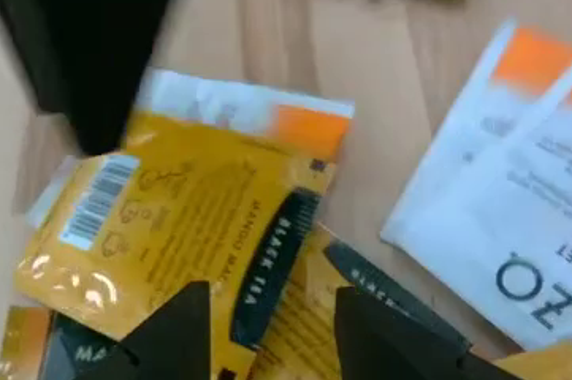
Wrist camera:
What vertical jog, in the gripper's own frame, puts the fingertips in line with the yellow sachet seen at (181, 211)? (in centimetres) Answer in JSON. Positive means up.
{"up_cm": 1.0}
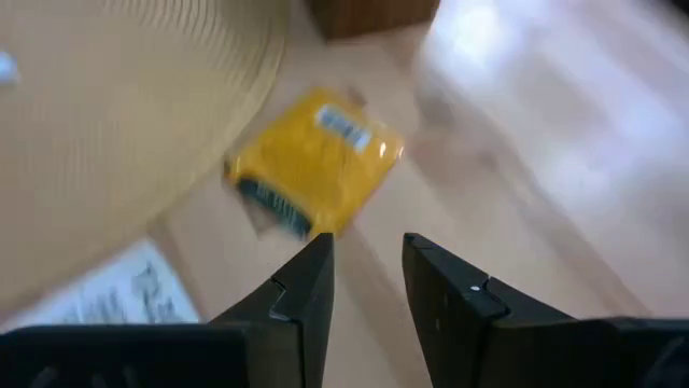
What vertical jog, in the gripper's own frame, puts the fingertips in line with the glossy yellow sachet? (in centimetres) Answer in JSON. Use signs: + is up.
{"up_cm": 0.7}
